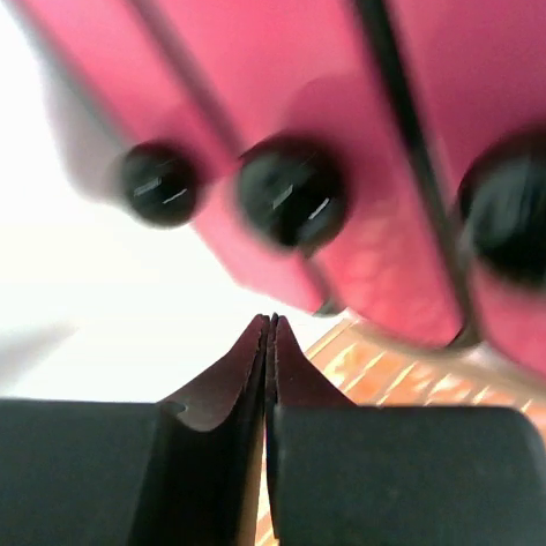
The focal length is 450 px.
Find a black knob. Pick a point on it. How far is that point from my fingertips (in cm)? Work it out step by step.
Where the fingertips would meet: pixel (269, 326), depth ~ 14.9 cm
Black knob: pixel (158, 176), depth ~ 14.1 cm
Ahead = object depth - fingertip depth = 14.1 - 14.9 = -0.8 cm
Right of the fingertips ~ -3.4 cm
Down from the fingertips ~ -4.8 cm
Straight-line distance = sqrt(ahead**2 + right**2 + down**2) = sqrt((-0.8)**2 + (-3.4)**2 + (-4.8)**2) = 5.9 cm
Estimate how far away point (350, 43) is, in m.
0.079
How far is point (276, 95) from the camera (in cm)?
10.0
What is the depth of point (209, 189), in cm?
15.4
